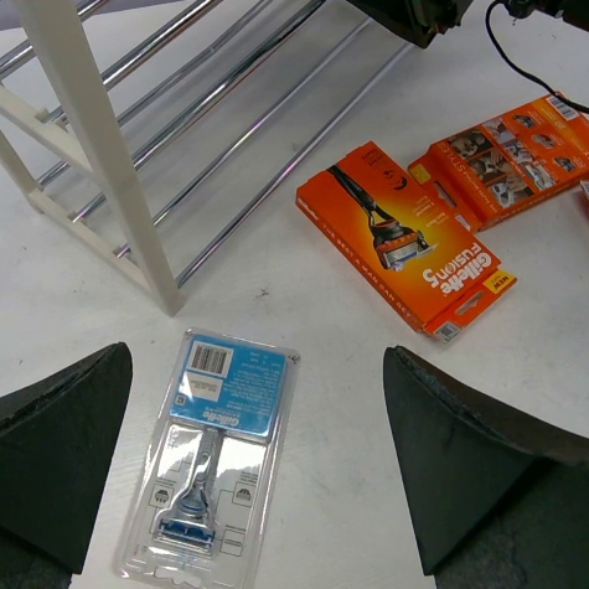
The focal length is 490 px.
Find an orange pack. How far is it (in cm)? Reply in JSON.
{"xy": [394, 230], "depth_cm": 44.7}
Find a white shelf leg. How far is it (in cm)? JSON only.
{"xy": [50, 21], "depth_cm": 17.1}
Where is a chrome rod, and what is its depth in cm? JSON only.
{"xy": [196, 263], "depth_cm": 45.0}
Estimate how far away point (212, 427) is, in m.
0.382
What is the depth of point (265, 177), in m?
0.496
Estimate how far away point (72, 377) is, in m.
0.109
